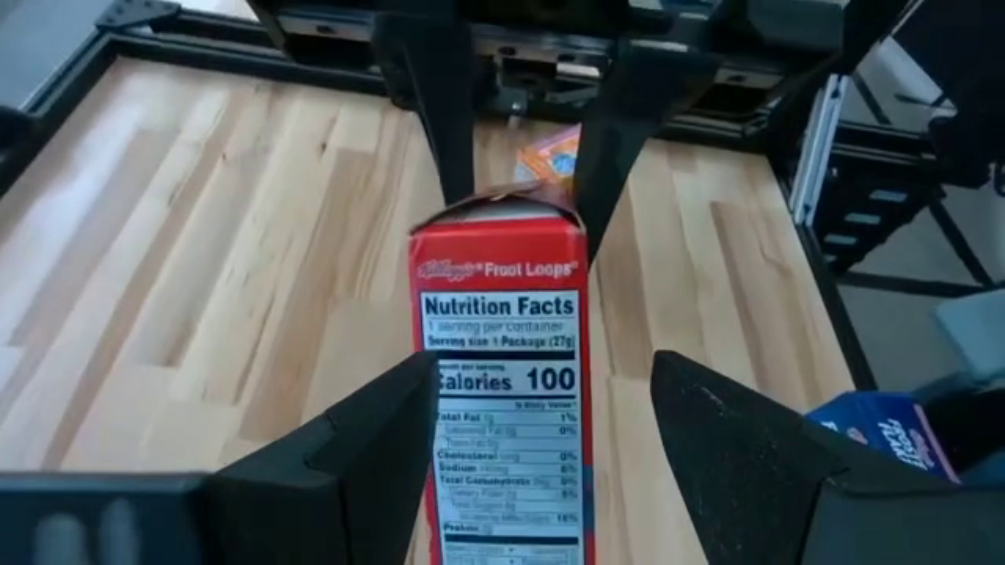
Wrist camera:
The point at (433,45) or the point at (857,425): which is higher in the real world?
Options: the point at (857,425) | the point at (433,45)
the point at (433,45)
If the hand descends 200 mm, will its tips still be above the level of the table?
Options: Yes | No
Yes
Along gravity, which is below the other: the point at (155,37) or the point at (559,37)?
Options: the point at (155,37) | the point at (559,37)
the point at (155,37)
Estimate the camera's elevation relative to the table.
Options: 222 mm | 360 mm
360 mm
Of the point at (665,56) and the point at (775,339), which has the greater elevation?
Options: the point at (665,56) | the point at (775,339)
the point at (665,56)
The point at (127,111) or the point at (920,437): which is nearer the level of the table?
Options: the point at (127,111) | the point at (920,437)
the point at (127,111)
